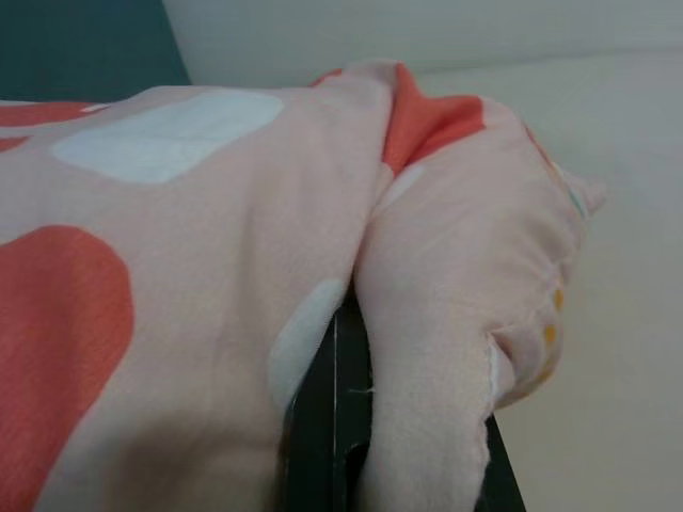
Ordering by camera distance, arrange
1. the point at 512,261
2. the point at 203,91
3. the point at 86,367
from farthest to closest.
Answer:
the point at 203,91 > the point at 512,261 > the point at 86,367

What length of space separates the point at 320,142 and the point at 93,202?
56 millimetres

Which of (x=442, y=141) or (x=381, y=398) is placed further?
(x=442, y=141)

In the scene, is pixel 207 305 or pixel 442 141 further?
pixel 442 141

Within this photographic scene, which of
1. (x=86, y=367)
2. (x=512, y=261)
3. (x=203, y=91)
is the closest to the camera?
(x=86, y=367)

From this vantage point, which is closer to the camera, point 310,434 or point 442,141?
point 310,434

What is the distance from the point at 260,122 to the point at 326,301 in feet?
0.181

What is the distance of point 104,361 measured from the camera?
63 millimetres

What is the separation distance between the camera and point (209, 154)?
0.306ft

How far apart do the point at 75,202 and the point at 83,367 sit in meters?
0.032

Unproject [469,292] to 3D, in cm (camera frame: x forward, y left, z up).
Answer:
(7.7, -2.2, -0.7)

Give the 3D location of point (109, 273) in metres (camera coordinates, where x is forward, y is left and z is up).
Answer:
(0.069, 0.037, -0.003)

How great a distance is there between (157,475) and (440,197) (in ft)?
0.268

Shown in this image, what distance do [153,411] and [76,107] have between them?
125 millimetres

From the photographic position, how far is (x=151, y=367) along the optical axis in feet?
0.213

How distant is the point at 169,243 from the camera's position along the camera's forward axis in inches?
2.91

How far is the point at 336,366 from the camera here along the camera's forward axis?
0.074 meters

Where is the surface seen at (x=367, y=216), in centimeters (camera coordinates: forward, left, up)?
(10.1, -0.6, 0.8)

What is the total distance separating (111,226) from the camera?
7.5cm

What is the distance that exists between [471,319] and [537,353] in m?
0.019

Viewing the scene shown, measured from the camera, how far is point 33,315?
6.6 cm

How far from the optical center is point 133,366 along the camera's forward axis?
64 mm

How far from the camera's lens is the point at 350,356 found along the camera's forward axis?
7.6cm
